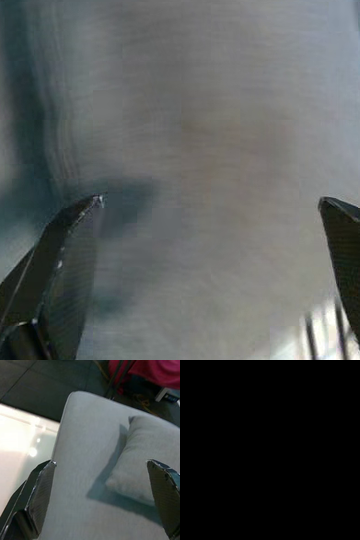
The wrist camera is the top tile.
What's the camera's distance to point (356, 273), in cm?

9.1 centimetres

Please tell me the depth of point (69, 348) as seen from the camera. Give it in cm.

8.2 centimetres

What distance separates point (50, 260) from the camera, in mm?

78 millimetres

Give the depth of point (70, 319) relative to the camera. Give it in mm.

83 millimetres

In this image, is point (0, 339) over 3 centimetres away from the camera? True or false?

true

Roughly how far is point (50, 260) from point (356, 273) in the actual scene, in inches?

2.8 inches

